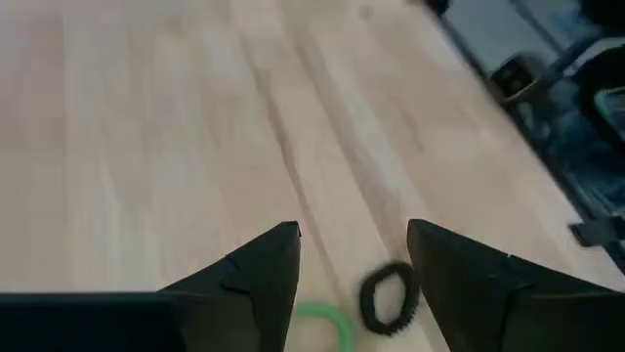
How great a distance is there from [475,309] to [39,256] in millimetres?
257

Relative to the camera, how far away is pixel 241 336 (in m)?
0.061

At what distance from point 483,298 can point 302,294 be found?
187mm

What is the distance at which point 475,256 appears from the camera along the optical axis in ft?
0.225

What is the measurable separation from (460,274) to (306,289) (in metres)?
0.180

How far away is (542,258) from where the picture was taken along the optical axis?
300 mm

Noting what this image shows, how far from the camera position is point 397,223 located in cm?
28.1

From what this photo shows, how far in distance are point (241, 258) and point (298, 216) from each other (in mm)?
181

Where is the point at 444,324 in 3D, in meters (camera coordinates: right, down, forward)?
(0.033, 0.036, 0.080)

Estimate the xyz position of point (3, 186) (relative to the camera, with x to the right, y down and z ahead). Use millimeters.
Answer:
(-219, 4, 220)

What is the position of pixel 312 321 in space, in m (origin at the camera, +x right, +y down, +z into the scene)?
(-0.002, 0.099, 0.224)

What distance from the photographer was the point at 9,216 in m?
0.212

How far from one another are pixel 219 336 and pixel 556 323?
4.9cm

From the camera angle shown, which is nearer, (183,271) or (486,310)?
(486,310)

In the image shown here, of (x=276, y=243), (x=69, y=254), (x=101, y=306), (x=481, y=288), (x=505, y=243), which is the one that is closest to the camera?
(x=101, y=306)

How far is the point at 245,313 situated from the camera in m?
0.063

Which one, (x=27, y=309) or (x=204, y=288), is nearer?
(x=27, y=309)

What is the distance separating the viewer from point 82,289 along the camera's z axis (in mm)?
201

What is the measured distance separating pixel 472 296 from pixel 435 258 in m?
0.019

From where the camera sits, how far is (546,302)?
42 millimetres

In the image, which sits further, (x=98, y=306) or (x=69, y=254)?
(x=69, y=254)

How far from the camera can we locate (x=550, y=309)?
4.1 centimetres

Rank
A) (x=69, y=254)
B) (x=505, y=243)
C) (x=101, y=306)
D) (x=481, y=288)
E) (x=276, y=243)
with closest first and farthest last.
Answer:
(x=101, y=306) < (x=481, y=288) < (x=276, y=243) < (x=69, y=254) < (x=505, y=243)
